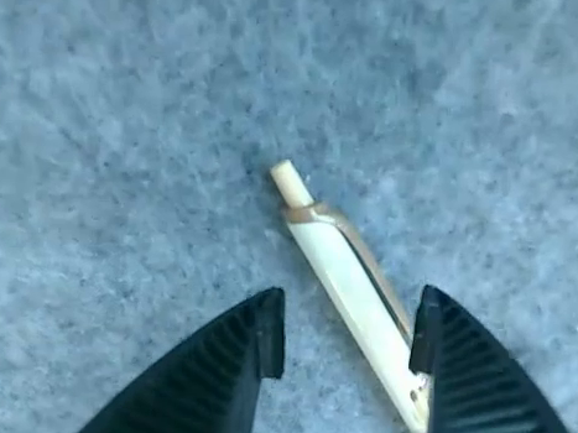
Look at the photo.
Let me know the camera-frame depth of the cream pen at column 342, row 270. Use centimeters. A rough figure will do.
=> Its depth is about 13 cm.
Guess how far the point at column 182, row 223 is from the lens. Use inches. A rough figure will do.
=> The depth is 5 in.
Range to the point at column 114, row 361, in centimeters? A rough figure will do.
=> Roughly 15 cm.
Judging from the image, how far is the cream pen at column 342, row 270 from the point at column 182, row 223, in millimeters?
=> I'd say 41 mm.
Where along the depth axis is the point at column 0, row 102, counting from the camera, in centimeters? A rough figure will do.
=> Around 13 cm.
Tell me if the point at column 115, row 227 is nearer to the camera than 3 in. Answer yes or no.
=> No.
